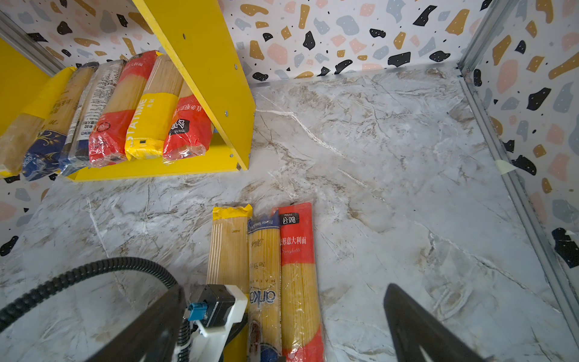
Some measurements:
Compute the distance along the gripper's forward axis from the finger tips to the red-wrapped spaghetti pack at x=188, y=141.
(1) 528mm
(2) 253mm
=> 2
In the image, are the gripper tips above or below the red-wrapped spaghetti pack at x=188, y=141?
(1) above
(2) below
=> 2
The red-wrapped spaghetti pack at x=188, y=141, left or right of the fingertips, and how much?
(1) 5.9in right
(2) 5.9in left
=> 2
